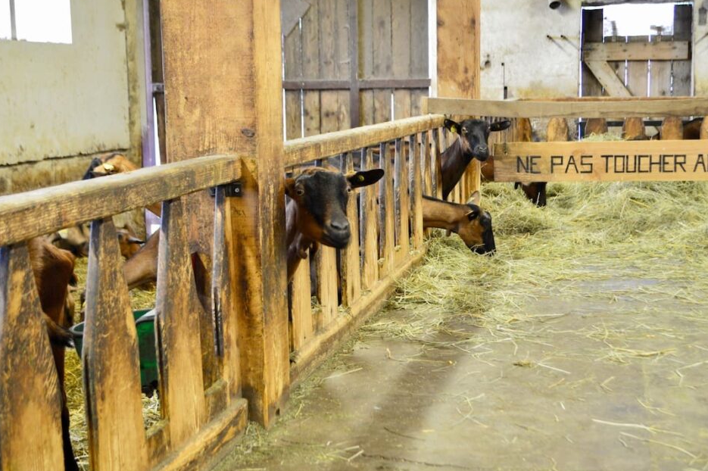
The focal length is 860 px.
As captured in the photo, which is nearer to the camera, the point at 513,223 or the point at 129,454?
the point at 129,454

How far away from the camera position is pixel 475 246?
7018mm

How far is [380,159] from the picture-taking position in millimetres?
5499

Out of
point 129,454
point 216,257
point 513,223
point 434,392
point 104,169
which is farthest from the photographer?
point 513,223

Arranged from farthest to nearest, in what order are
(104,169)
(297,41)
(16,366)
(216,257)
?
(297,41)
(104,169)
(216,257)
(16,366)

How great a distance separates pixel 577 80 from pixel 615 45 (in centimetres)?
115

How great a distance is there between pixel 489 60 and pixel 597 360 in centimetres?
992

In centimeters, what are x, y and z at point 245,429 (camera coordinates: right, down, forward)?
(-43, 77, 341)

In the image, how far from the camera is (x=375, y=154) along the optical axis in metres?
7.47

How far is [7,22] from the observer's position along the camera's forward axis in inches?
284

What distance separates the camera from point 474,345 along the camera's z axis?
4.63m

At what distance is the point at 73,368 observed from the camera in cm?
461

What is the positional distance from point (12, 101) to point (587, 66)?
9600 mm

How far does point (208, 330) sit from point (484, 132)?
192 inches

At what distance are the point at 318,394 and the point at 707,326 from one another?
2389 millimetres

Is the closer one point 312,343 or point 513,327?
point 312,343

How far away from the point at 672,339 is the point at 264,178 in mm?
2559

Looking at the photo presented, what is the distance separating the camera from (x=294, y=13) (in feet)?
40.6

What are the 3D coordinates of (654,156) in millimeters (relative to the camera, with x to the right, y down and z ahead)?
(2376, -625, 6784)

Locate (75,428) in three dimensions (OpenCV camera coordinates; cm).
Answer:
(-116, 80, 360)

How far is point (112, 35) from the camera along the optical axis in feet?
28.3

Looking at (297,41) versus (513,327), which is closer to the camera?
(513,327)

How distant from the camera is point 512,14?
1349cm
